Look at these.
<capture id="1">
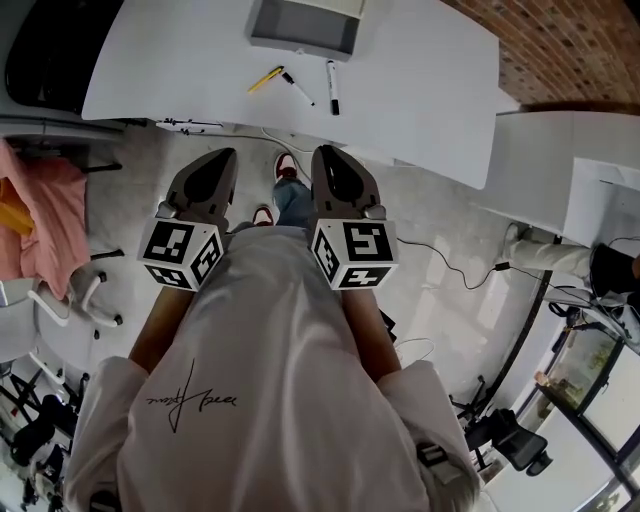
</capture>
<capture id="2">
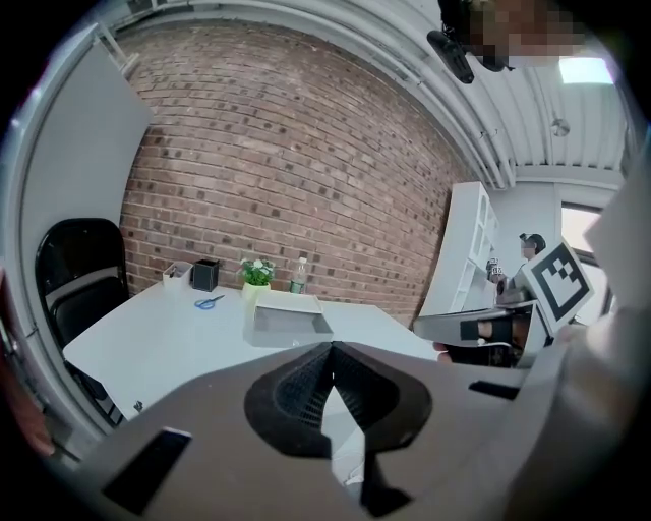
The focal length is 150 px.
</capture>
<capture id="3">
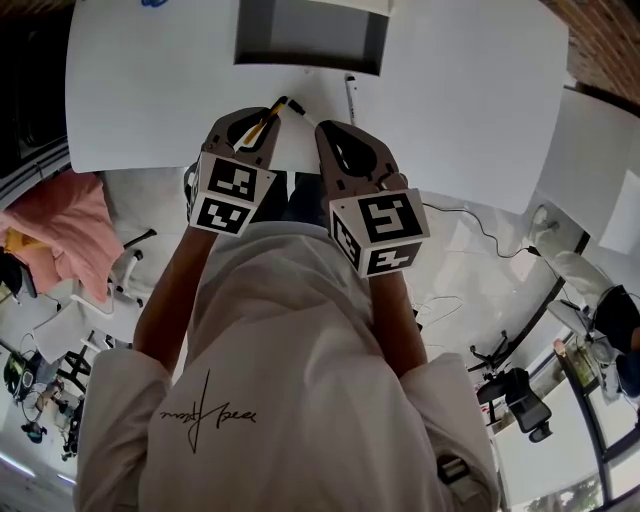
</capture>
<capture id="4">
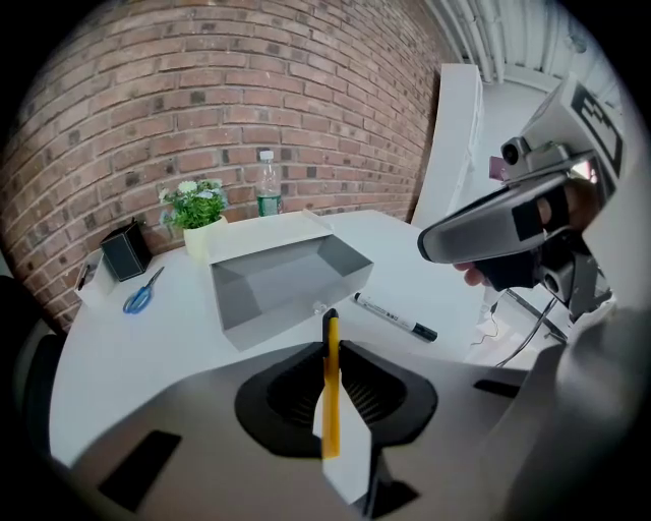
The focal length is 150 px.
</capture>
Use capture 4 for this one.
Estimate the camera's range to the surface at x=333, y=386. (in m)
The surface at x=333, y=386 sits about 0.095 m away.
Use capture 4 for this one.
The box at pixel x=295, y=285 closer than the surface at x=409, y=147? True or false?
true
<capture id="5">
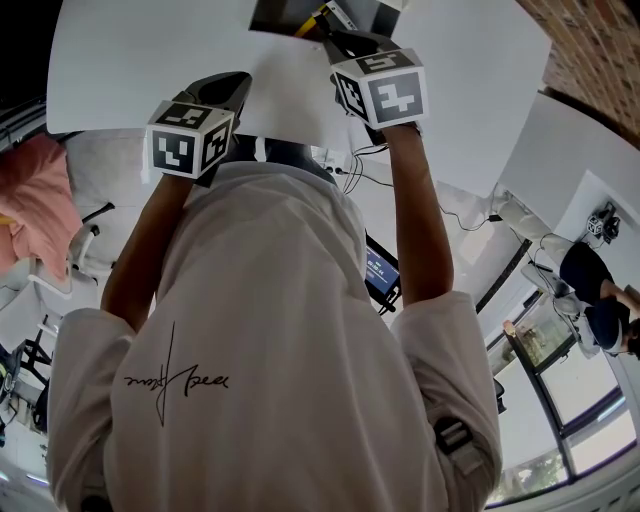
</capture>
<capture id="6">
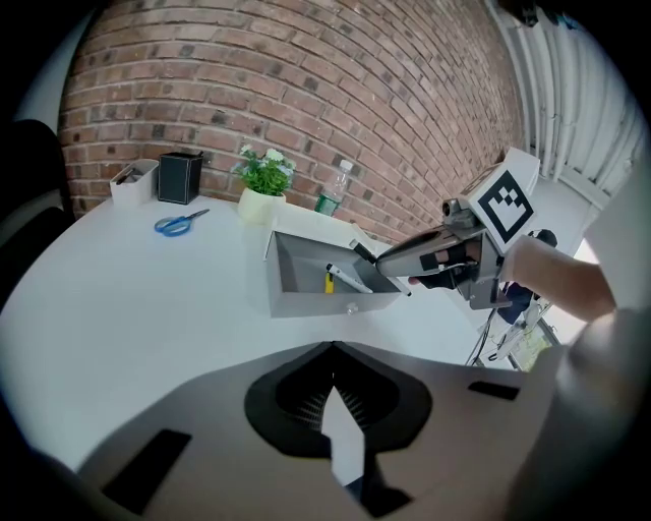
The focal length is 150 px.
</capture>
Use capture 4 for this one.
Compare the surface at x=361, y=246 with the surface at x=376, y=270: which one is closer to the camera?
Should be the surface at x=376, y=270.
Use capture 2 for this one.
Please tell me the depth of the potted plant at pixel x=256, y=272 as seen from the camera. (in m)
It's 0.610 m away.
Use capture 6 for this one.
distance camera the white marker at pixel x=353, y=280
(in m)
Looks like 0.302 m.
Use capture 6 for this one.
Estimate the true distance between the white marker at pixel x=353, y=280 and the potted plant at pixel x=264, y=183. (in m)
Best guess: 0.310 m.
